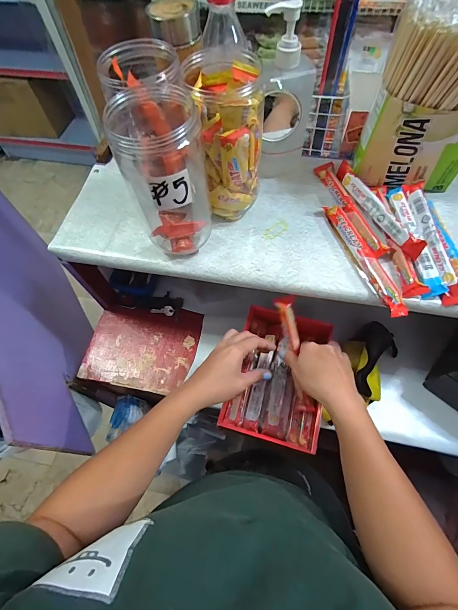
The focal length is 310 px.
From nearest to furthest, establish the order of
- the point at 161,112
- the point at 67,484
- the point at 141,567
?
the point at 141,567 → the point at 67,484 → the point at 161,112

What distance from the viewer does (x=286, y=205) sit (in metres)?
0.480

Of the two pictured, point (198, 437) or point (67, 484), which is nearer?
point (67, 484)

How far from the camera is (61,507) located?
32.5cm

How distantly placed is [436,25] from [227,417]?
534 millimetres

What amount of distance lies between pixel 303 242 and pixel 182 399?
0.277m

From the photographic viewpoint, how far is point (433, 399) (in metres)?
0.519

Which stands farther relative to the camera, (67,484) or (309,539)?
(67,484)

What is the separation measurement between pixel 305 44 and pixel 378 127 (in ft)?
3.498

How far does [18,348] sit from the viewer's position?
477 mm

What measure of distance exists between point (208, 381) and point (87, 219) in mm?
321

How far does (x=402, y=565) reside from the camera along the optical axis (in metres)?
0.300

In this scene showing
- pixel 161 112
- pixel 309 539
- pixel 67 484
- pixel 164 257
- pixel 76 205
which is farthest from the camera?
pixel 76 205

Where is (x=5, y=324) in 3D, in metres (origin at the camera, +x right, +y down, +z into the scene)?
(-0.349, 0.031, 0.478)

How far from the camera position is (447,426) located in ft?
1.651

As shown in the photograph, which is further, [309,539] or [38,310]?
[38,310]

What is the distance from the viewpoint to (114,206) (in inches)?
19.54

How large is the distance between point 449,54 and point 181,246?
1.175ft

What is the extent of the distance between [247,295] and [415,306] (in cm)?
29.5

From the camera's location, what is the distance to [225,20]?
1.115 ft

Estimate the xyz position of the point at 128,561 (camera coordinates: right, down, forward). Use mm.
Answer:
(-69, 177, 211)

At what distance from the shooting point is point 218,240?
1.492 feet

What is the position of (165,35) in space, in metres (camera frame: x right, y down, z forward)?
(-0.077, -0.327, 0.372)
